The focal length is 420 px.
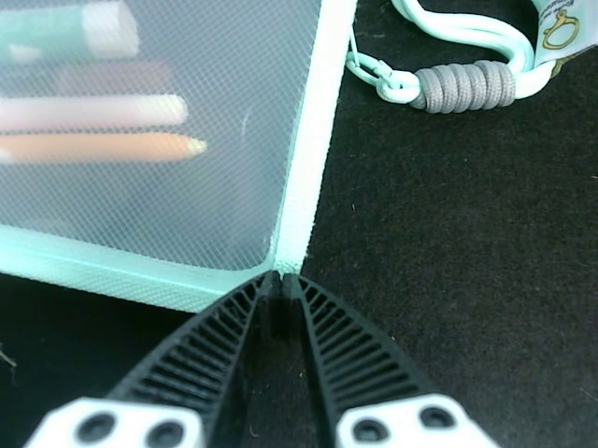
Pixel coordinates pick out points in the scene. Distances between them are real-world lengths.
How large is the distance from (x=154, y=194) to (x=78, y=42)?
6.7 cm

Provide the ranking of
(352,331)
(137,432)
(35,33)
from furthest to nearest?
1. (35,33)
2. (352,331)
3. (137,432)

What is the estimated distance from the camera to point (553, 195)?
0.19m

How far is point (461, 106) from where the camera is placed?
0.18 meters

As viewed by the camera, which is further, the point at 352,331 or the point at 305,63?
the point at 305,63

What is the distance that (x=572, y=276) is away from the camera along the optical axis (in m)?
0.18

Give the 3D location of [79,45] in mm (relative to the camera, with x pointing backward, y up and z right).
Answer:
(-166, 70, -91)

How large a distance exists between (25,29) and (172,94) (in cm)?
6.3

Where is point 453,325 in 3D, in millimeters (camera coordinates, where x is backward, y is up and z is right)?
(-179, -43, 61)

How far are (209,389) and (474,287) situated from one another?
131 millimetres

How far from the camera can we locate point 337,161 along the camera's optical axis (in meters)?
0.19

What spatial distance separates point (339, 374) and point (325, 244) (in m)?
0.10

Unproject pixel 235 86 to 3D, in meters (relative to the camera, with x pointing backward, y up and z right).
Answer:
(-0.168, 0.055, -0.030)

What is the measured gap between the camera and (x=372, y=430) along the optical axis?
0.08 metres

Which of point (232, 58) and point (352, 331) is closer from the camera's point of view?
point (352, 331)

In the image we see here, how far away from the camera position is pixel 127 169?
165mm

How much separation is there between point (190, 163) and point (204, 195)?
1.4 centimetres

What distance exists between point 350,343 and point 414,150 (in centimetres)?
11.7

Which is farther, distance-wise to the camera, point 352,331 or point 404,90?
point 404,90

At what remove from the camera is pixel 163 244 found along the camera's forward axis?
0.16 m

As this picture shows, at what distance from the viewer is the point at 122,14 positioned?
16.6cm

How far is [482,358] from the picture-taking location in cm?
17.7

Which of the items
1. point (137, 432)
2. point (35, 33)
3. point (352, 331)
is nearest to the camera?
point (137, 432)
